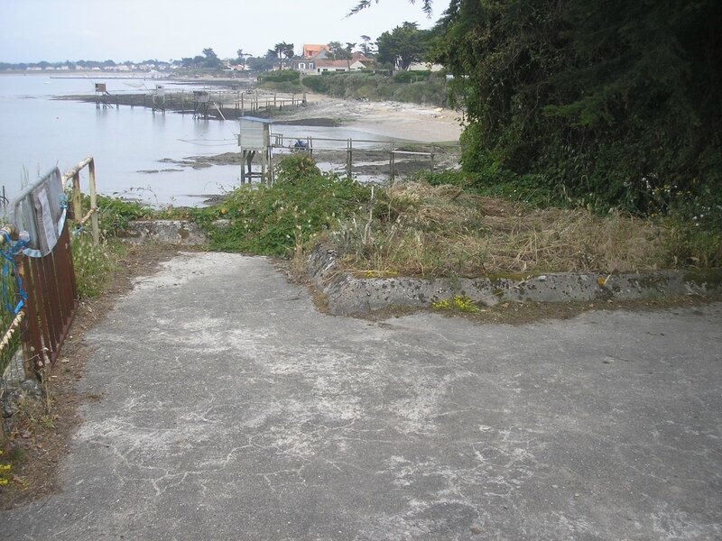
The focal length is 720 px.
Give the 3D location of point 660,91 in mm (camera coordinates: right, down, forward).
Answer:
(3760, -2251, 9008)

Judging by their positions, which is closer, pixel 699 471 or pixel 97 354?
pixel 699 471

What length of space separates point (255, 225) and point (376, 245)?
3.12 metres

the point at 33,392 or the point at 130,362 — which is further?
the point at 130,362

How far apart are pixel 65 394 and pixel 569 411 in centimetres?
331

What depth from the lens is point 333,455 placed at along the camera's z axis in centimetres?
405

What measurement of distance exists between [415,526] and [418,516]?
8cm

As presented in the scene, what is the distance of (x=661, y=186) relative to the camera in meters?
9.84

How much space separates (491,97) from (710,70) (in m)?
4.42

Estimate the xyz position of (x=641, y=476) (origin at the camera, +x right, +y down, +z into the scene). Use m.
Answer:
(1.51, 1.11, 3.87)

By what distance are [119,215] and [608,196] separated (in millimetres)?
7015

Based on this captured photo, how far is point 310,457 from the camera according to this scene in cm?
402

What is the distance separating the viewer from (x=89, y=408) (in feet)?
15.1

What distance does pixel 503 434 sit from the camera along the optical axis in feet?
14.2

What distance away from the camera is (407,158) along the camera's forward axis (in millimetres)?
40281

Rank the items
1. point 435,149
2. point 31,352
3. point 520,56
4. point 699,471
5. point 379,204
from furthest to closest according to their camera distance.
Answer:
point 435,149, point 520,56, point 379,204, point 31,352, point 699,471

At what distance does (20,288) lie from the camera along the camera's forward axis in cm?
446

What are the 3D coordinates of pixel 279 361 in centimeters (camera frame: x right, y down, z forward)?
(-62, 69, 543)

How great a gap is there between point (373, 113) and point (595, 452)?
78014 millimetres

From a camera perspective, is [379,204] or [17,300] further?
[379,204]

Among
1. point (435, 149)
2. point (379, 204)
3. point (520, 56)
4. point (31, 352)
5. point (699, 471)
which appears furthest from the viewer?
point (435, 149)

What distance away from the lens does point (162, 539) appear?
330 centimetres

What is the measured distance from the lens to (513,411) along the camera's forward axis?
15.2 ft
